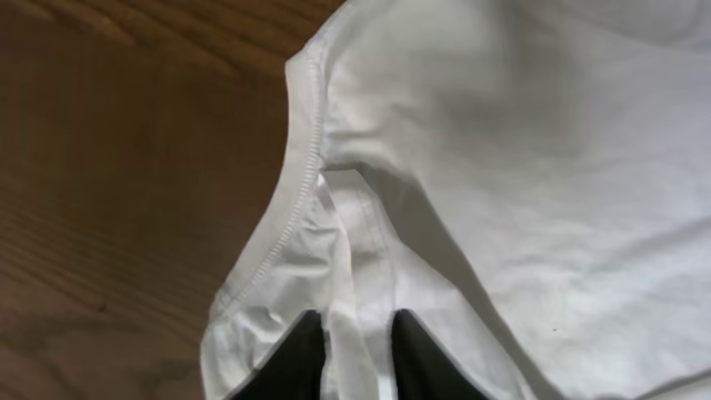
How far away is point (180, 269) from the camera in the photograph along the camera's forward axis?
0.239m

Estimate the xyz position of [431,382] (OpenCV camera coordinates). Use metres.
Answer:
(0.012, 0.031, 0.061)

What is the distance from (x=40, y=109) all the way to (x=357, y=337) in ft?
0.863

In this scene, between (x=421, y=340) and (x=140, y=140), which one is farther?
(x=140, y=140)

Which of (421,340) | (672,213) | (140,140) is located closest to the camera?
(421,340)

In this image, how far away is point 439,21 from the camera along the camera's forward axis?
22.0 cm

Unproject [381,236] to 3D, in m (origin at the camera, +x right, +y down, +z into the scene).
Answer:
(0.013, 0.020, 0.203)

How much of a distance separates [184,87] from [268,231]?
11.1cm

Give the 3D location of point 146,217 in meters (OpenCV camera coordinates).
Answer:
(-0.143, 0.011, 0.240)

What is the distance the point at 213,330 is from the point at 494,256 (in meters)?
0.174

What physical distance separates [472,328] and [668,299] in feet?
0.387

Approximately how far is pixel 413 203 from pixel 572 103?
0.366 feet

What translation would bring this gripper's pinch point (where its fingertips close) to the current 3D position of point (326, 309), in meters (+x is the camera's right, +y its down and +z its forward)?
(-0.019, 0.033, 0.126)

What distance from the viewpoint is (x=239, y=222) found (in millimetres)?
234

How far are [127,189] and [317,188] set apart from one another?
5.15 inches

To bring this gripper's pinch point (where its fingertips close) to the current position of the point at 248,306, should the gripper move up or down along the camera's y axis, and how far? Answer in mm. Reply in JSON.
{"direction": "down", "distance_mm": 30}

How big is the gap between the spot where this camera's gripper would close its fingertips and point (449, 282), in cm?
12.3

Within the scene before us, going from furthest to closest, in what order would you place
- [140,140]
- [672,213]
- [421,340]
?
[140,140] > [672,213] > [421,340]

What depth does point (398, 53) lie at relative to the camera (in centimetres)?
22.2

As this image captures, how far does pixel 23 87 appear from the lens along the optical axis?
247mm

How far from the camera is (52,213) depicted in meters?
0.247

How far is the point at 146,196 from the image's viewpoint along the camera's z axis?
24.0 cm

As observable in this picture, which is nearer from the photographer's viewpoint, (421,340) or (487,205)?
(421,340)

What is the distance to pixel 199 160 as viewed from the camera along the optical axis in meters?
0.236

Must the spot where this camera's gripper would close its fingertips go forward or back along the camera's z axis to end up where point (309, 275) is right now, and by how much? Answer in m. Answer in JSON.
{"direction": "forward", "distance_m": 0.131}

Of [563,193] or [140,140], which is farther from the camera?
[140,140]

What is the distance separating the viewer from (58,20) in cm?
24.4
